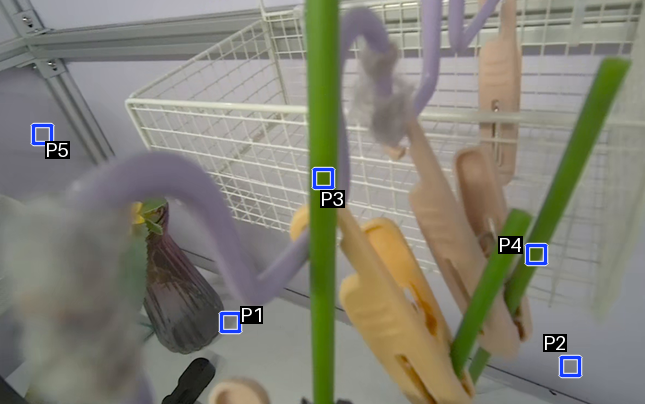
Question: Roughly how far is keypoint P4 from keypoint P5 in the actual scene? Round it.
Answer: 30 in

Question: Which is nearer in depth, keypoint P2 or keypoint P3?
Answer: keypoint P3

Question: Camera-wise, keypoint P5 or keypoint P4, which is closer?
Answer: keypoint P4

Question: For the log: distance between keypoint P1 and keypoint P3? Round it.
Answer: 23 in

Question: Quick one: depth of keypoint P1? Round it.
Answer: 23 in

